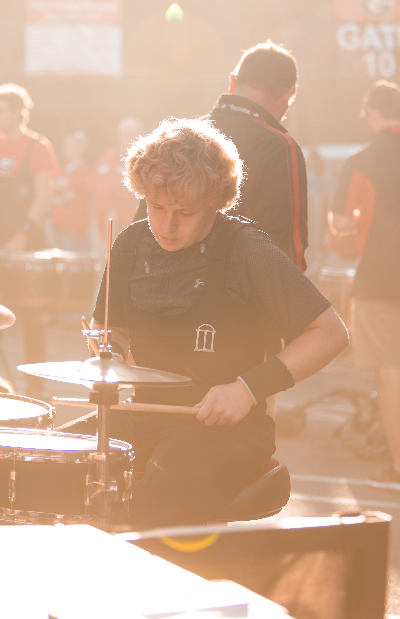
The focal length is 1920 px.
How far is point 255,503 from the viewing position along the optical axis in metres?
4.66

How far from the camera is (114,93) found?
26481 millimetres

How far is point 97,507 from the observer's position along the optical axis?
434 cm

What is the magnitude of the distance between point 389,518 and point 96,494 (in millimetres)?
2009

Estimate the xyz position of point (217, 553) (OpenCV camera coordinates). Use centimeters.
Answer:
(2, 27, 215)

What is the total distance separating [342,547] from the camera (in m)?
2.26

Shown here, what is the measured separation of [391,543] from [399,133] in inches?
106

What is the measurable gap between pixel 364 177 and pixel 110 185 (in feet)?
27.7

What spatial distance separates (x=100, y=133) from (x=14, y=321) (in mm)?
22488

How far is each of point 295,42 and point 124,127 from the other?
753cm

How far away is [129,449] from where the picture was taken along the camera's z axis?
4542 mm

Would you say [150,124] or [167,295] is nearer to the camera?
[167,295]

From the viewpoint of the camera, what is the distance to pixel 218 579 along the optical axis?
6.84ft

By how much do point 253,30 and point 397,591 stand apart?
1069 centimetres

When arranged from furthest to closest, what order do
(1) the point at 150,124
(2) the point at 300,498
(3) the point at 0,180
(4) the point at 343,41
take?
1. (1) the point at 150,124
2. (4) the point at 343,41
3. (3) the point at 0,180
4. (2) the point at 300,498

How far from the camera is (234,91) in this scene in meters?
7.30

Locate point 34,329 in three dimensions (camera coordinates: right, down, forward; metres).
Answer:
(-1.08, 0.13, 12.47)

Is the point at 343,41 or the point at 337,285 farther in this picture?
the point at 343,41

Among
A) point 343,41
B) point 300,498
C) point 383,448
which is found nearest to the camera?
point 300,498

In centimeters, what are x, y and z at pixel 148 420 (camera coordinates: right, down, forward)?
(-14, 29, 510)

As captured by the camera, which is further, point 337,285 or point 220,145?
point 337,285

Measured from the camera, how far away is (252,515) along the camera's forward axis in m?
4.63

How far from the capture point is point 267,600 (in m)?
1.74
